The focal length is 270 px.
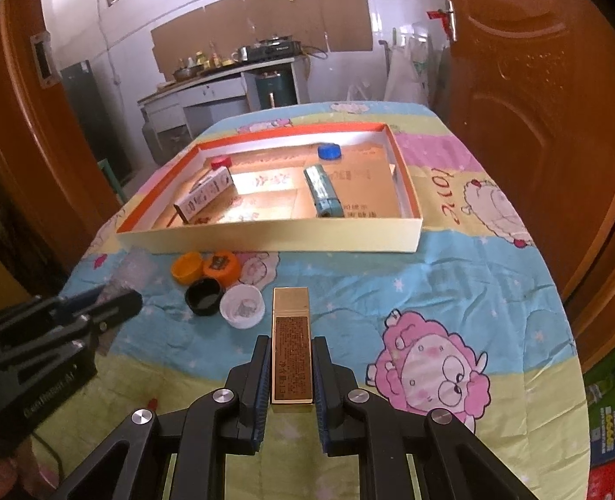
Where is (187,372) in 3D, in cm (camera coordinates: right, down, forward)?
(-8.0, 8.1, 15.3)

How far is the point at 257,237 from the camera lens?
8.52 inches

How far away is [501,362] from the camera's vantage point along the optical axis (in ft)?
0.421

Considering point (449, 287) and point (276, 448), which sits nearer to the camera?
point (276, 448)

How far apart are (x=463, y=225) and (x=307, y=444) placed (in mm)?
221

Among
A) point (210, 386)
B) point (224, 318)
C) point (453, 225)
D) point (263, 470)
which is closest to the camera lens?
point (263, 470)

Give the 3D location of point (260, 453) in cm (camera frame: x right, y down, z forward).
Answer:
(-2.4, 10.8, 11.3)

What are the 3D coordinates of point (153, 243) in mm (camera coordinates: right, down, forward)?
(-152, -10, 237)

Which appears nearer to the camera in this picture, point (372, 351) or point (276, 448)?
point (276, 448)

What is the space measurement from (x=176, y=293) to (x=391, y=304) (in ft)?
0.561

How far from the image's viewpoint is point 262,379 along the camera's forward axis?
0.276ft

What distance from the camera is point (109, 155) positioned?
2052 millimetres

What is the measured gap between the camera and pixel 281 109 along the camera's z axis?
23.76 inches

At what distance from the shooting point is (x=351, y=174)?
0.957 feet

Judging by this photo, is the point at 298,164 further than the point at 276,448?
Yes

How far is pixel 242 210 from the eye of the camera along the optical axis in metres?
0.275

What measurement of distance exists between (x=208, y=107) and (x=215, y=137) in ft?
5.515

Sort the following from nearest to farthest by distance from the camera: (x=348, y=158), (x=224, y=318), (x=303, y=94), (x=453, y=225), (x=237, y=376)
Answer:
(x=237, y=376) < (x=224, y=318) < (x=453, y=225) < (x=348, y=158) < (x=303, y=94)

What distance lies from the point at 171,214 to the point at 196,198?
0.049 m

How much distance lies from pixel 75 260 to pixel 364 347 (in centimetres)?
38.3

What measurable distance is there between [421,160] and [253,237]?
0.246 m

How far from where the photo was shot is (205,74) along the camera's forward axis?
140.1 cm

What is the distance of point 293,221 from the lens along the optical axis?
0.200 meters
